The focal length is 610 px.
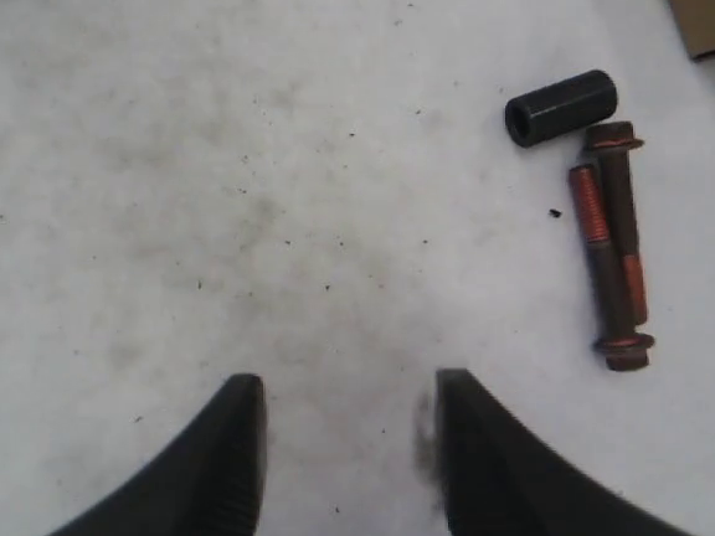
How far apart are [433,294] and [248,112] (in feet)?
0.291

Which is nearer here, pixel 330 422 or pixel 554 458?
pixel 554 458

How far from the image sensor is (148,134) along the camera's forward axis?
188 mm

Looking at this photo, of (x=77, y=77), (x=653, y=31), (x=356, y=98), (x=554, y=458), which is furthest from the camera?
(x=653, y=31)

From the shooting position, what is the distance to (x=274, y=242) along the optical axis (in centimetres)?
20.1

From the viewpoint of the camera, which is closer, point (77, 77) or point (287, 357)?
point (77, 77)

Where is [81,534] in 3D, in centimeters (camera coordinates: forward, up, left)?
(6.8, -2.9, 3.0)

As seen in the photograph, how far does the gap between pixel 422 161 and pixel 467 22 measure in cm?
5.1

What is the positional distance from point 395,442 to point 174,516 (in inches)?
6.04

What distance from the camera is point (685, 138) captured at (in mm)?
235

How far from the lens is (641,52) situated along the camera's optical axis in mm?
227

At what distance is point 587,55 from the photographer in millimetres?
222

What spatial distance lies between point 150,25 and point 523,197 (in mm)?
138

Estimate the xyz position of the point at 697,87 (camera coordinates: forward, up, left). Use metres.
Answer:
(0.234, 0.069, -0.130)

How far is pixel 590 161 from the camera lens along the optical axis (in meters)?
0.225

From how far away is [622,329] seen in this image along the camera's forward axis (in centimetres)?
22.2

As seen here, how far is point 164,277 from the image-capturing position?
7.61 inches

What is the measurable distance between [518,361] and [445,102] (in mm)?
97

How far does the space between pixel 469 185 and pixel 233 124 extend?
3.31 inches

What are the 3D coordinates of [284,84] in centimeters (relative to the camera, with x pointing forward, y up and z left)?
(19.7, 6.0, 2.4)

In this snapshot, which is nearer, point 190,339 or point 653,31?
point 190,339

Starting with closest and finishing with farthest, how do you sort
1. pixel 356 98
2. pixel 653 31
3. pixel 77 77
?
1. pixel 77 77
2. pixel 356 98
3. pixel 653 31

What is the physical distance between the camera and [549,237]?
0.224 meters
